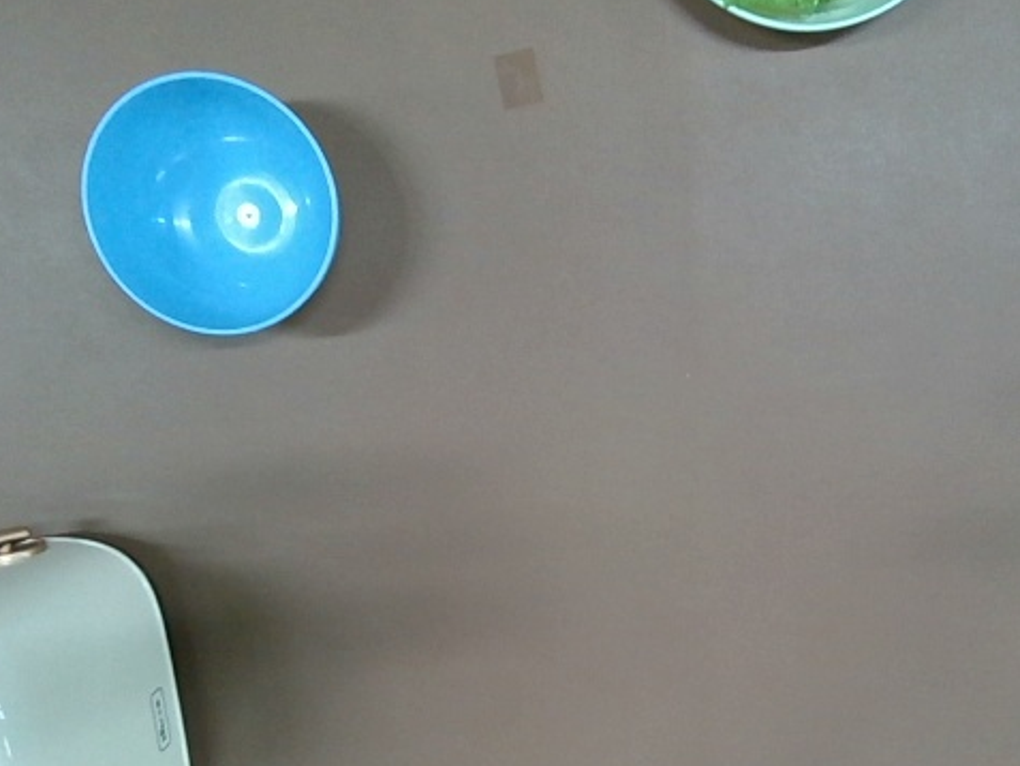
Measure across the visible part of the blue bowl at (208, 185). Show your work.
Real size ≈ 13.5 cm
Opposite edges: (209, 73), (209, 332)
Apparent size = 332 − 73 = 259 px
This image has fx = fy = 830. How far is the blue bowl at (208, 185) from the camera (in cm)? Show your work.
Distance from the camera = focal length × real size / apparent size = 830 × 13.5 / 259 = 43.3 cm
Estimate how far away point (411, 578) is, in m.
0.551
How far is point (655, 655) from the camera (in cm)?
57.0
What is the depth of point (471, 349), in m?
0.518
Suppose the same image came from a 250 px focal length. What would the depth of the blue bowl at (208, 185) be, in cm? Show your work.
Distance from the camera = focal length × real size / apparent size = 250 × 13.5 / 259 = 13.0 cm
